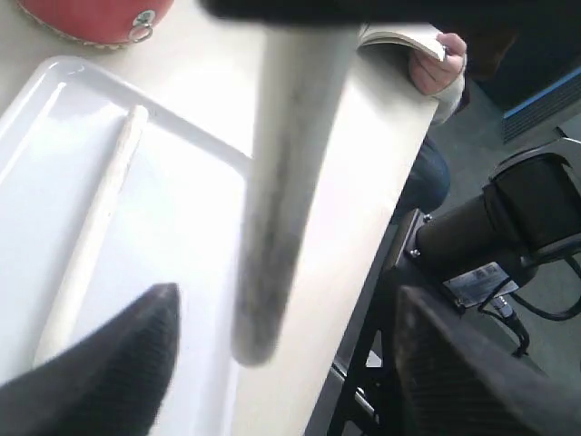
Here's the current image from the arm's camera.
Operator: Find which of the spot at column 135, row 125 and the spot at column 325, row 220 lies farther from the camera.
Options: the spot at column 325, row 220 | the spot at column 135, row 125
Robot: the spot at column 325, row 220
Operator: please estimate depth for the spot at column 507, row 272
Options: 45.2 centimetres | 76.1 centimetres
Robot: 45.2 centimetres
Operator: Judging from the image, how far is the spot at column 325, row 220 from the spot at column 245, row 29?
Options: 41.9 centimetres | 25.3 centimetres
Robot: 25.3 centimetres
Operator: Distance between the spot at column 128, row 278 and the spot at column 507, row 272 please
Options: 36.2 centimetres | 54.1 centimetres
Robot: 36.2 centimetres
